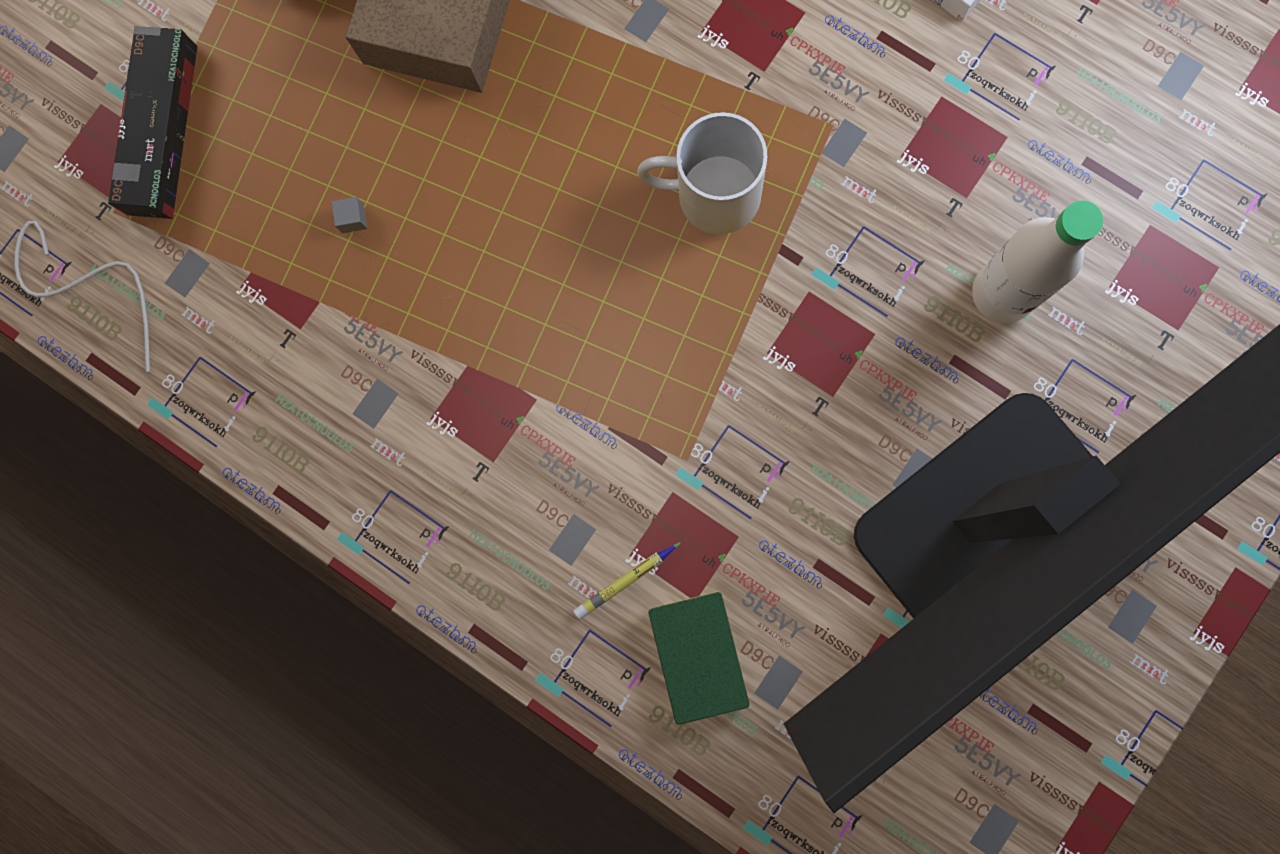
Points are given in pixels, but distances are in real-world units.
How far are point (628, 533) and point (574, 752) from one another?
0.928 m

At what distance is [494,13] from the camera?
1.135 metres

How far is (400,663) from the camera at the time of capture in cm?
179.1

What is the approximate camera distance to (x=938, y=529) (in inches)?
42.63

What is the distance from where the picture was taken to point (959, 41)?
114.7 cm

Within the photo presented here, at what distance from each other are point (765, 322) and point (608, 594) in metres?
0.293

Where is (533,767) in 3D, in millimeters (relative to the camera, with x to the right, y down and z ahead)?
(-153, 490, 1718)

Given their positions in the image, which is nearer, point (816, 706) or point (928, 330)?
point (816, 706)

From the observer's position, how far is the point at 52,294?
1160 millimetres

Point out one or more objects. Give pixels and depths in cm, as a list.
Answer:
- mug (715, 170): 113.9 cm
- cube (349, 215): 113.1 cm

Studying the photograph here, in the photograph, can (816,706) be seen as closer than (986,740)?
Yes

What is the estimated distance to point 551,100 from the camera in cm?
116.1

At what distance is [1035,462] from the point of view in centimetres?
108.5

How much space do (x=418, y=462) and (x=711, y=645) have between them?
0.322 metres

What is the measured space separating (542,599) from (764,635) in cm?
20.7

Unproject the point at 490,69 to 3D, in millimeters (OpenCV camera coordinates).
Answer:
(-146, -349, 1168)

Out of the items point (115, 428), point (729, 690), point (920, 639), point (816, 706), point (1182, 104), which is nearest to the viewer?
point (920, 639)

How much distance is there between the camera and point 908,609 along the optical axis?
107.7cm
